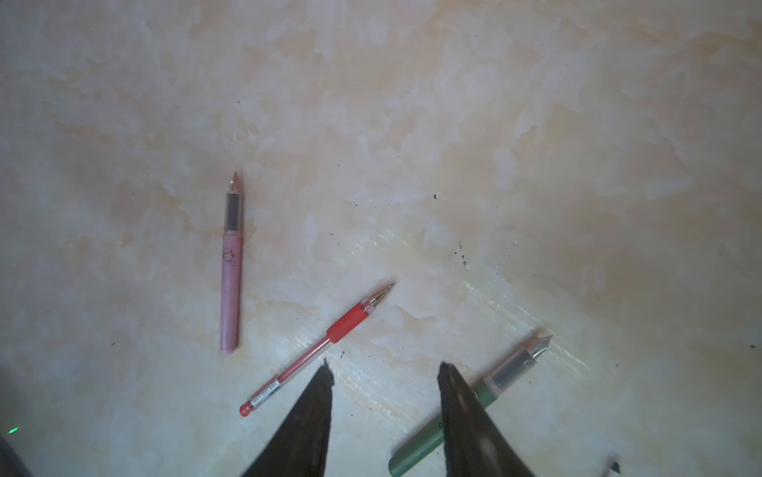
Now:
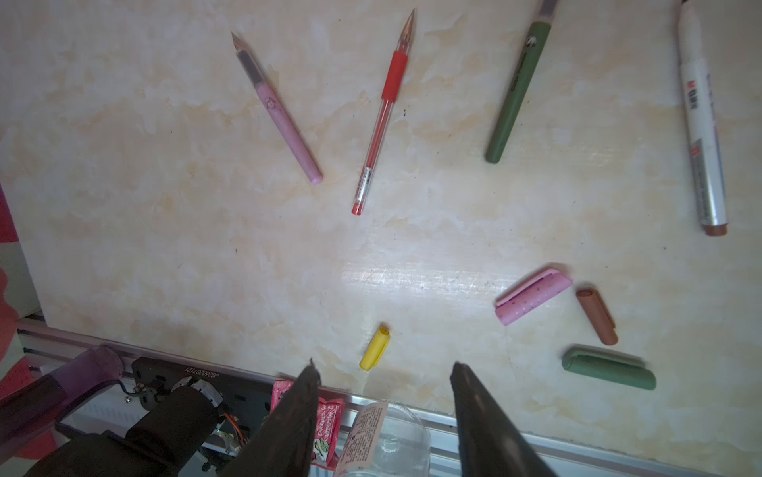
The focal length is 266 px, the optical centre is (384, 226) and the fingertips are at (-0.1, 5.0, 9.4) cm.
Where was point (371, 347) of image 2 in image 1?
out of view
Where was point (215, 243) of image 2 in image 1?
[98, 319]
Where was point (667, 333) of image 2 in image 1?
out of view
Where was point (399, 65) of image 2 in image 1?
[356, 318]
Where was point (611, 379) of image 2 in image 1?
out of view
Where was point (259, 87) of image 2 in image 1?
[228, 235]
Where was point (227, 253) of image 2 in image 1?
[102, 339]
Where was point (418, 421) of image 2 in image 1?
out of view
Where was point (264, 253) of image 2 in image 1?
[136, 369]
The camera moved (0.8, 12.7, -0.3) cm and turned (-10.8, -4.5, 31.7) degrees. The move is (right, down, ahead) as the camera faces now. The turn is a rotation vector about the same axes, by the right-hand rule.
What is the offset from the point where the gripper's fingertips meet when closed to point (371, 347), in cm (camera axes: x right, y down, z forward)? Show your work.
In image 1: out of view, so can't triangulate
Depth by eye ~ 24.3 cm
Right of the camera ~ -1.3 cm
Down from the camera ~ 10.3 cm
From the fingertips = (right, down, depth) - fingertips = (-1.3, 10.3, 24.3) - (-0.1, 5.0, 9.4) = (-1.2, 5.3, 14.9) cm
Would closing now pinch that exact spot? no
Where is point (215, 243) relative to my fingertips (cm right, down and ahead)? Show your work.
In image 1: (98, 319)
Lens distortion: small
Corrected for the turn = (98, 319) rotated by (10.8, 4.5, -31.7) degrees = (224, 373)
Parallax in y = 373 - 243 = 130 px
Pixels from centre = 373 - 226 = 147 px
Depth = (focal length * move down - pixels from centre * move ahead) / parallax = (266 * 12.7 - 147 * (-0.3)) / 130 = (3378.2 - (-44.1)) / 130 = 3422.3 / 130 = 26.3 cm
Right of the camera ~ -16.8 cm
Down from the camera ~ 1.5 cm
From the fingertips = (right, down, depth) - fingertips = (-16.8, 1.5, 26.3) - (-0.1, 5.0, 9.4) = (-16.7, -3.5, 16.9) cm
Would closing now pinch that exact spot? no
